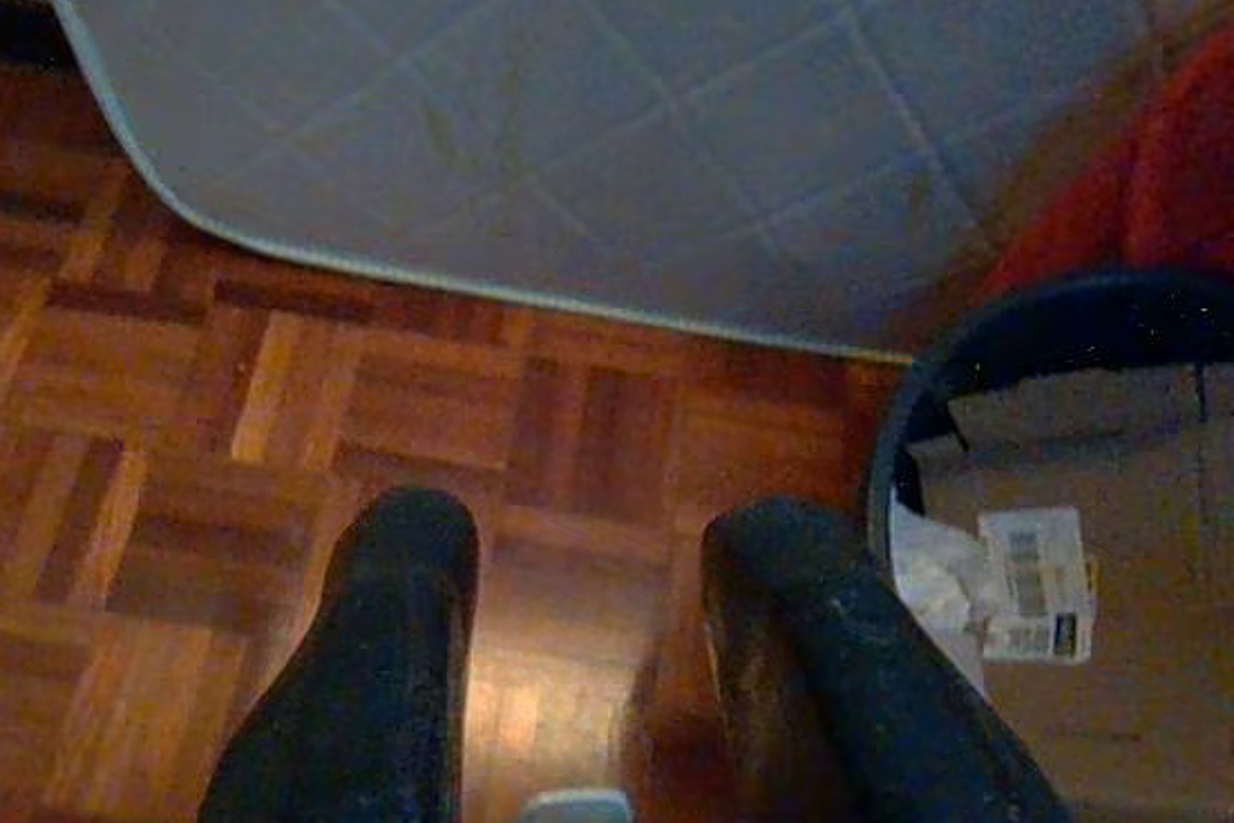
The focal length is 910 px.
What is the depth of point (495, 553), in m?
0.616
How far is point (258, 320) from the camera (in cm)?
67.0
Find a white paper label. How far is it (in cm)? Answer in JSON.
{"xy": [1042, 622], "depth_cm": 46.5}
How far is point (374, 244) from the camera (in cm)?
65.4
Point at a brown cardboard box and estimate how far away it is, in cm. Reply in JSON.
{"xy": [1127, 727], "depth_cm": 40.4}
